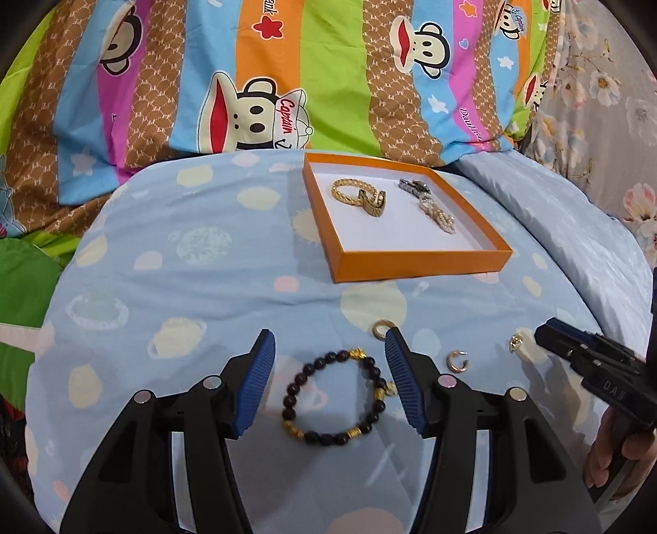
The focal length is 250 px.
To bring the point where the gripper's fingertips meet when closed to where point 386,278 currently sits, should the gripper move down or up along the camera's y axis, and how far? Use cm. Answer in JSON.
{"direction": "up", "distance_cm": 2.5}

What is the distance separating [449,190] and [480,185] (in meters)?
0.201

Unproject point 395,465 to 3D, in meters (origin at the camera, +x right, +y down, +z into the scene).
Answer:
(0.038, 0.114, 0.108)

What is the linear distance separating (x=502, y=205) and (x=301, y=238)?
0.424m

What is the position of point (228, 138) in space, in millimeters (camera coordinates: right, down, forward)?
(-177, -228, 386)

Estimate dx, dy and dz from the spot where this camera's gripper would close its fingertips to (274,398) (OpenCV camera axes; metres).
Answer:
(-0.031, 0.042, 0.000)

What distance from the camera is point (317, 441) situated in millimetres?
115

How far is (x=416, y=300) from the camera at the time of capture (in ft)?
0.650

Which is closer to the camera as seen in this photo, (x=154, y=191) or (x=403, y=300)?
(x=403, y=300)

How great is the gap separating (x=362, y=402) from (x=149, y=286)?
7.04 inches

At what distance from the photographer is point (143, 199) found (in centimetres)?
23.9

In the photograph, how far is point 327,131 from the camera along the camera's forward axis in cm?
44.0

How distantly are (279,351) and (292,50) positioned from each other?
529 mm

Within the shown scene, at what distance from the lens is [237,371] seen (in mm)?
82

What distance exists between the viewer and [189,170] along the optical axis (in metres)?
0.298

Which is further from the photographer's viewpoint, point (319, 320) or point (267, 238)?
point (267, 238)

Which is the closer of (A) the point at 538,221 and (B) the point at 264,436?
(B) the point at 264,436

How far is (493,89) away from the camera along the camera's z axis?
21.60 inches

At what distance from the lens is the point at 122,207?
0.226 m

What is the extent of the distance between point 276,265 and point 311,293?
0.039 metres

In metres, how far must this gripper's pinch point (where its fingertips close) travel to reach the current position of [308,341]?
0.036

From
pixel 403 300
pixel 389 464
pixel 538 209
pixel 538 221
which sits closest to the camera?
pixel 389 464

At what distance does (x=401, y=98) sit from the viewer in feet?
1.499

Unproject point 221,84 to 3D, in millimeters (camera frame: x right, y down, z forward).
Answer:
(-186, -316, 325)

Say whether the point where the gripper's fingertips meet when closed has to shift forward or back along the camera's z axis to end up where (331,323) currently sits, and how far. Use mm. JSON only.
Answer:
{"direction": "forward", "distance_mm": 43}

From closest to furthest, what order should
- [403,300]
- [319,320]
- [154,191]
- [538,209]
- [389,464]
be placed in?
1. [389,464]
2. [319,320]
3. [403,300]
4. [154,191]
5. [538,209]

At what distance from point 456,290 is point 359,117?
0.406 m
